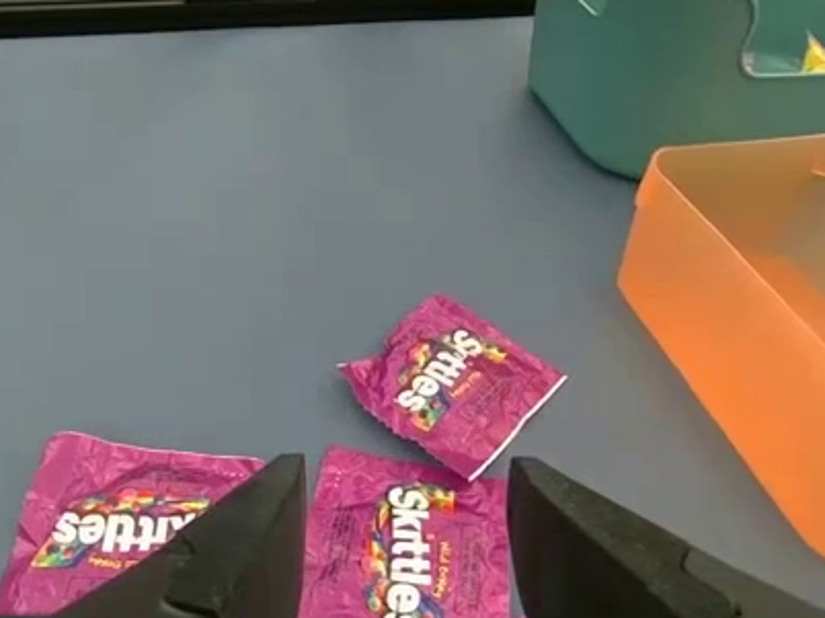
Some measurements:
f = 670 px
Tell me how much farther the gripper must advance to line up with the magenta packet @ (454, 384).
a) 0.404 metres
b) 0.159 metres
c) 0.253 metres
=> b
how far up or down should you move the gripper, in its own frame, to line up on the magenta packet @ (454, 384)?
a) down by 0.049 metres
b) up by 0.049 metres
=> a
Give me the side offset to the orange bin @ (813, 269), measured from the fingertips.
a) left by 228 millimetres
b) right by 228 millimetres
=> b
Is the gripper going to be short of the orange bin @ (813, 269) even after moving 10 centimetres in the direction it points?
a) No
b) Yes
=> b
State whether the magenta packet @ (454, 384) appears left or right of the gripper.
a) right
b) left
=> a
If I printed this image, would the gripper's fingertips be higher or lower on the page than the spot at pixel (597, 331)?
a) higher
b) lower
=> b
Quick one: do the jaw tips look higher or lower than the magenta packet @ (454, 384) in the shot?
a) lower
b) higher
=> a
